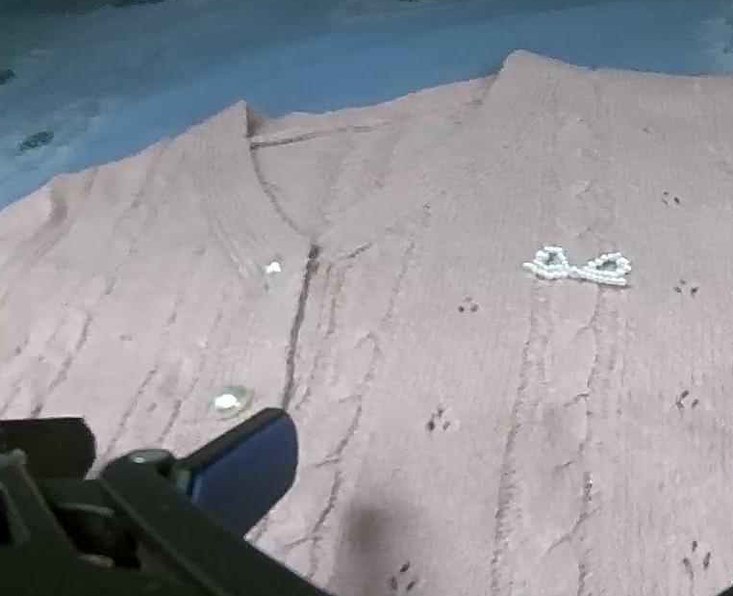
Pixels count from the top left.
the point at (x=627, y=439) depth	0.17 meters
the point at (x=121, y=26) depth	0.84 meters
the point at (x=249, y=307) depth	0.27 meters
the point at (x=284, y=236) depth	0.30 meters
the point at (x=583, y=349) depth	0.20 meters
